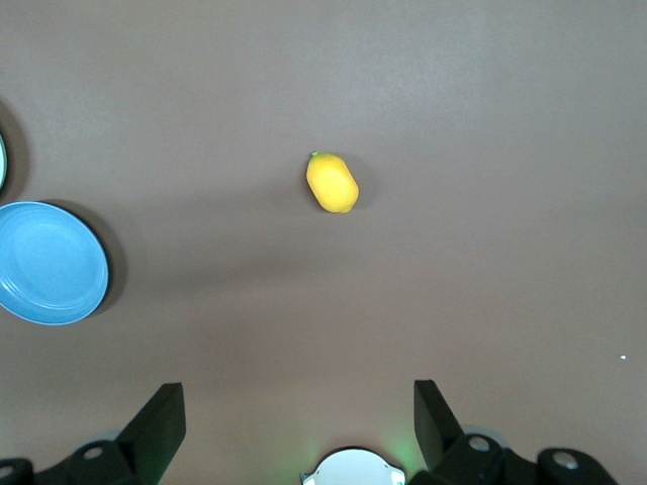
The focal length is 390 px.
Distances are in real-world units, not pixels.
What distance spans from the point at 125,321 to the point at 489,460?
25.89 inches

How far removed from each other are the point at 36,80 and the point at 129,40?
14.5 cm

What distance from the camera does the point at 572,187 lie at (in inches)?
22.11

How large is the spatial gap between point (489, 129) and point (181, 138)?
43.3cm

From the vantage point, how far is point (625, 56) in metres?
0.512

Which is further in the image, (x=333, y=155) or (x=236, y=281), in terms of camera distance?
(x=236, y=281)

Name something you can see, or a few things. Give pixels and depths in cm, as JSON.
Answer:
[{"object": "table", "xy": [299, 396], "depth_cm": 67.0}]

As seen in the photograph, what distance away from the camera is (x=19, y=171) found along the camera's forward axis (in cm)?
57.0

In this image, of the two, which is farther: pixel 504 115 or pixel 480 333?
pixel 480 333

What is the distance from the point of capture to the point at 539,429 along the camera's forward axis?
0.680m

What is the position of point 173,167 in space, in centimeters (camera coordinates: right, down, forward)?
(-22.1, -11.1, 56.4)

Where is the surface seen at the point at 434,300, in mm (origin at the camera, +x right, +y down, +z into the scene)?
(170, 89, 616)

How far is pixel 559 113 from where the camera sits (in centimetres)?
53.3

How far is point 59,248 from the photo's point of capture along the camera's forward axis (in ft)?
1.949

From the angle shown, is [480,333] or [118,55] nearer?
[118,55]

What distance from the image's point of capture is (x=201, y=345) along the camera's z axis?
64.6cm

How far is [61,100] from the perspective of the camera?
0.541 metres

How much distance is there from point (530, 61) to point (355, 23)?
23.8cm
